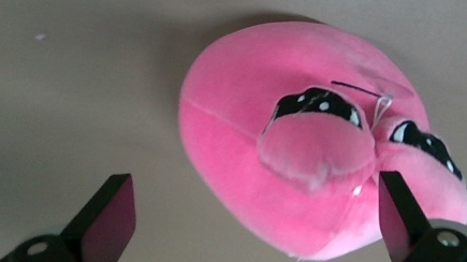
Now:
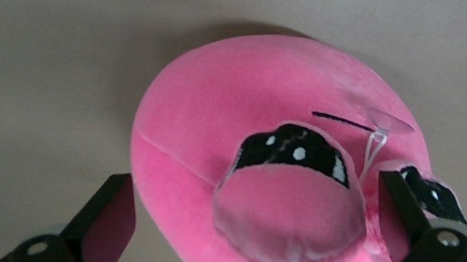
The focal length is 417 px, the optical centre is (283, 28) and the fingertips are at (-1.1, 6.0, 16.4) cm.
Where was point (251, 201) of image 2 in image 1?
[289, 137]
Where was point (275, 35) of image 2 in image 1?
[297, 22]
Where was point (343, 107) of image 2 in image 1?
[355, 78]
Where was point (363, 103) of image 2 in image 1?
[372, 75]
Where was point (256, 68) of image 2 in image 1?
[284, 47]
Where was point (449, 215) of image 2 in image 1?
[439, 156]
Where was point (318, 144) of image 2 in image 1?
[338, 100]
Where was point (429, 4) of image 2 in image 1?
out of view
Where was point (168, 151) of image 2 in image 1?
[214, 114]
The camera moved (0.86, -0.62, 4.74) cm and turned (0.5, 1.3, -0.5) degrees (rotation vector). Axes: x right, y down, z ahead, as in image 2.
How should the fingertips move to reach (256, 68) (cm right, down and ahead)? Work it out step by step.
Same point in image 1: (284, 47)
Lens distortion: small
With the camera's turn undone = (284, 47) rotated by (-0.5, -1.3, 0.5) degrees = (274, 51)
Shift in x = 274 - 256 = 18 px
Pixels from centre = 274 - 283 = -9 px
Depth = (focal length × move right - pixels from centre × move ahead) / shift = (417 × 0.86 - (-9) × 4.74) / 18 = (358.62 - (-42.66)) / 18 = 401.28 / 18 = 22.3 cm
Right of the camera = (x - centre x) × depth / focal length = (256 - 283) × 22.3 / 417 = -1.4 cm
Down from the camera = (y - centre y) × depth / focal length = (68 - 28) × 22.3 / 417 = 2.1 cm
From the fingertips = (right, down, depth) - fingertips = (-1.4, 2.1, 22.3) - (-1.1, 6.0, 16.4) = (-0.3, -3.9, 5.9) cm
Is that point where the fingertips would close? no
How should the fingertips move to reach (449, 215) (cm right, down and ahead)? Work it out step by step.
Same point in image 1: (439, 156)
Lens distortion: small
With the camera's turn undone = (439, 156) rotated by (-0.5, -1.3, 0.5) degrees = (428, 160)
Shift in y = 160 - 215 = -55 px
Pixels from centre = 160 - 28 = 132 px
Depth = (focal length × move down - pixels from centre × move ahead) / shift = (417 × (-0.62) - 132 × 4.74) / (-55) = (-258.54 - 625.68) / (-55) = -884.22 / (-55) = 16.1 cm
Right of the camera = (x - centre x) × depth / focal length = (449 - 283) × 16.1 / 417 = 6.4 cm
Down from the camera = (y - centre y) × depth / focal length = (215 - 28) × 16.1 / 417 = 7.2 cm
From the fingertips = (right, down, depth) - fingertips = (6.4, 7.2, 16.1) - (-1.1, 6.0, 16.4) = (7.5, 1.2, -0.3) cm
Is that point where the fingertips would close? no
